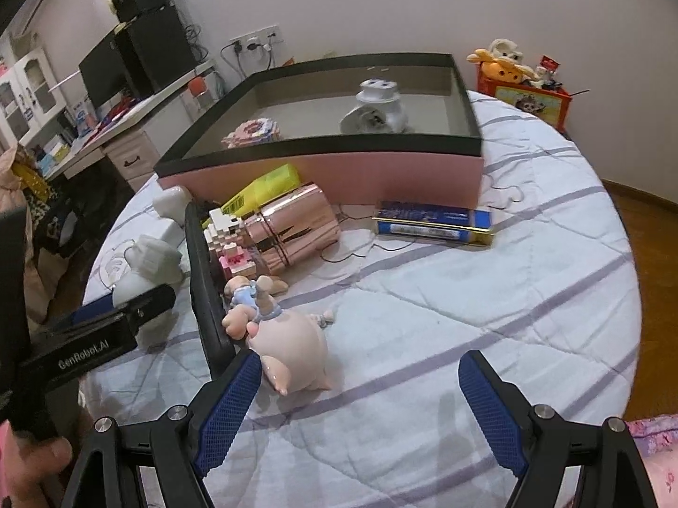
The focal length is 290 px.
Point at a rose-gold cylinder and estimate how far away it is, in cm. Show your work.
Location: (294, 226)
Endpoints: (257, 246), (331, 207)
Size in the image = √((331 − 257)² + (246 − 207)²) = 84 px
Real size ≈ 5.1 cm
Distance = focal length × real size / size in the image = 290 × 5.1 / 84 = 17.6 cm
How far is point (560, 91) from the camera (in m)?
0.677
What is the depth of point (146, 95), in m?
0.755
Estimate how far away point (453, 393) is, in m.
0.129
